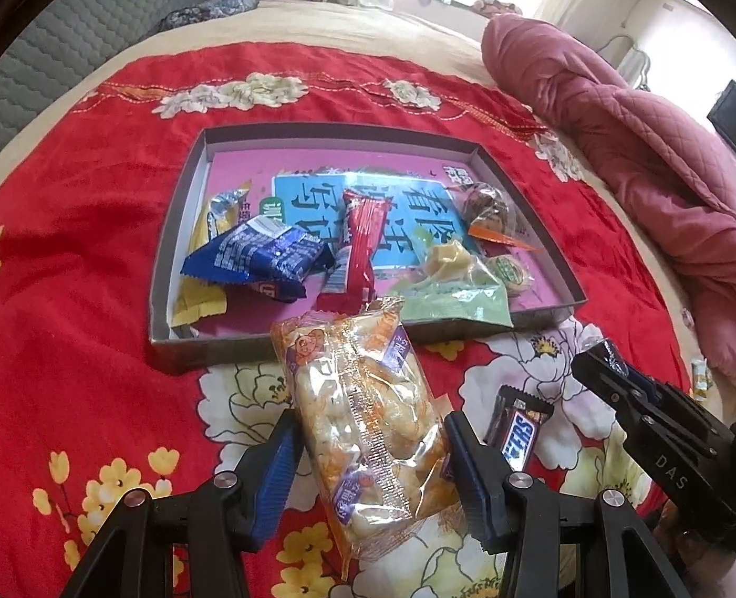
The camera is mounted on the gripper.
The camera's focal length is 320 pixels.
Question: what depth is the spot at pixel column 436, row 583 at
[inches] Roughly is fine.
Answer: 5 inches

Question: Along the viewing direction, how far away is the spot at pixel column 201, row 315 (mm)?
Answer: 160 millimeters

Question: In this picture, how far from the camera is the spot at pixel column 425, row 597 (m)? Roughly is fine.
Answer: 0.11 meters

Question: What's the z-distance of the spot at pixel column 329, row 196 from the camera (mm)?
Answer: 261 millimeters

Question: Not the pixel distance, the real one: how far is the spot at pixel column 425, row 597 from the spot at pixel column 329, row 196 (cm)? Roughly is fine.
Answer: 29 centimeters

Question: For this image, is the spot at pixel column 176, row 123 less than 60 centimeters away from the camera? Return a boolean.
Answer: true

